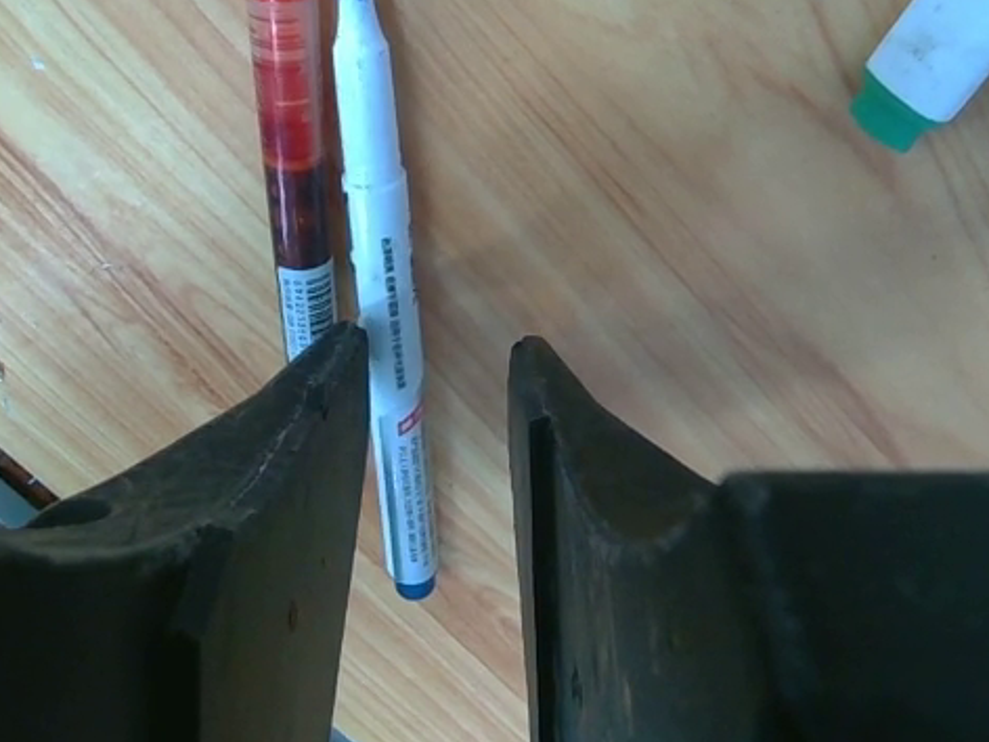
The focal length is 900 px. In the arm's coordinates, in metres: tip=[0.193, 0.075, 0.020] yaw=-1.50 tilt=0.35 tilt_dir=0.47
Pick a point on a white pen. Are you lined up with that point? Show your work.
White pen: pixel (378, 204)
Where the gripper would land: (445, 314)
Error right in the picture ≈ -0.008 m
Error up in the picture ≈ 0.026 m
Picture right, in the arm's axes = (cos(yaw), sin(yaw)) = (cos(-1.50), sin(-1.50)) = (0.071, -0.997)
Picture up, in the arm's axes = (-sin(yaw), cos(yaw)) = (0.997, 0.071)
Move = error right · picture right + error up · picture up = -0.008 · (0.071, -0.997) + 0.026 · (0.997, 0.071) = (0.025, 0.010) m
Target = tip + move = (0.193, 0.075) + (0.025, 0.010) = (0.218, 0.085) m
Length of the move = √(0.025² + 0.010²) = 0.027 m
Lined up (within 0.02 m)? 0.027 ≥ 0.02, so no
